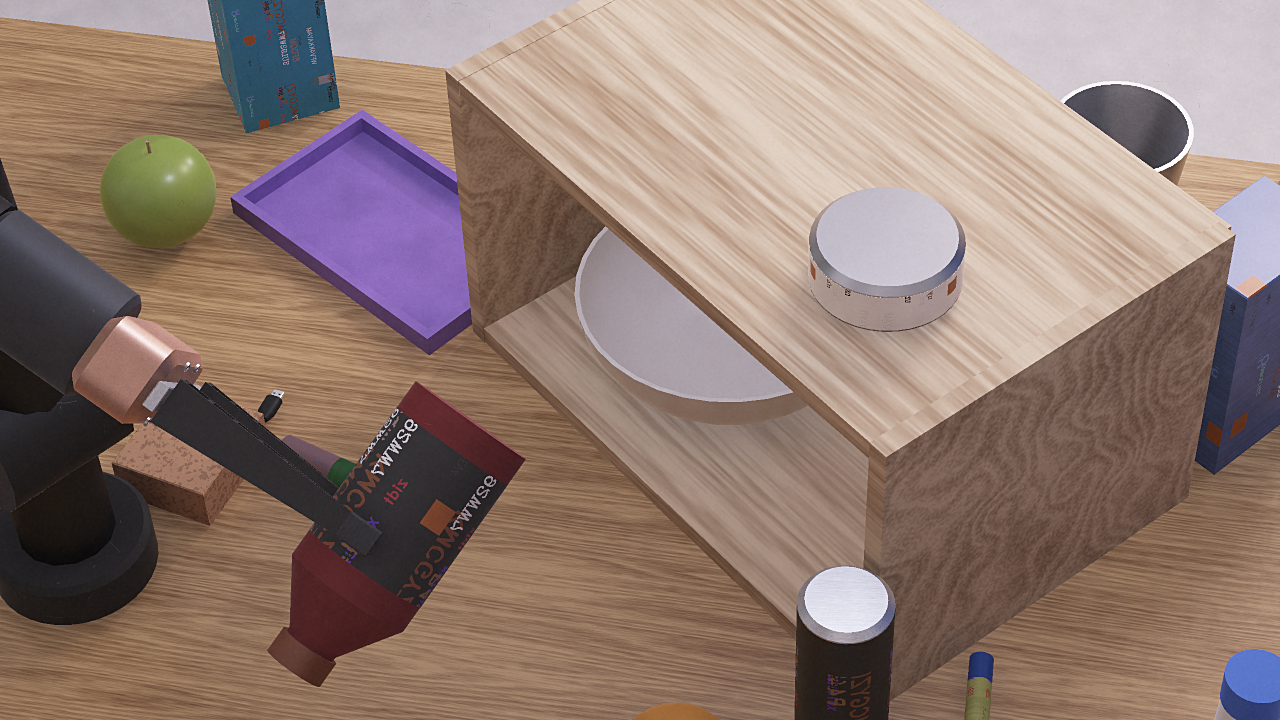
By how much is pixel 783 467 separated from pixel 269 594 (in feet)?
1.067

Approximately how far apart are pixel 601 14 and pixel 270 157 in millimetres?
355

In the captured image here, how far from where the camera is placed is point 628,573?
165.1 centimetres

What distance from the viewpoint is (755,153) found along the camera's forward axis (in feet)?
5.157

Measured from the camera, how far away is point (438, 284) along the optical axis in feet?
5.975

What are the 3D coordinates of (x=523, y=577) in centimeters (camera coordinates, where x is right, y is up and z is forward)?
(-7.1, -13.2, 165.2)

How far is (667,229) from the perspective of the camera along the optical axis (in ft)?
5.023

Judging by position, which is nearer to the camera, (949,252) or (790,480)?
(949,252)

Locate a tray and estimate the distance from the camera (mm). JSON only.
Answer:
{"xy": [371, 226], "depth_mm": 1861}

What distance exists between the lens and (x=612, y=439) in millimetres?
1709

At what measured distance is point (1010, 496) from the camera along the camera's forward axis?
1526 millimetres

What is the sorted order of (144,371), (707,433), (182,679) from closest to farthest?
(144,371)
(182,679)
(707,433)

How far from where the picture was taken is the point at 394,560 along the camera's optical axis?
1.237m

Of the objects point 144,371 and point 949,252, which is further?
point 949,252

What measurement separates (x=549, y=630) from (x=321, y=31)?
0.505 m

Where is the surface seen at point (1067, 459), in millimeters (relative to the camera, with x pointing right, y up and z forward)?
(243, -57, 1544)

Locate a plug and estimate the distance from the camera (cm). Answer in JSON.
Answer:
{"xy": [271, 404], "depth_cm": 174.5}

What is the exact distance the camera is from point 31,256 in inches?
48.85

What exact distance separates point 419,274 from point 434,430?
1.963ft
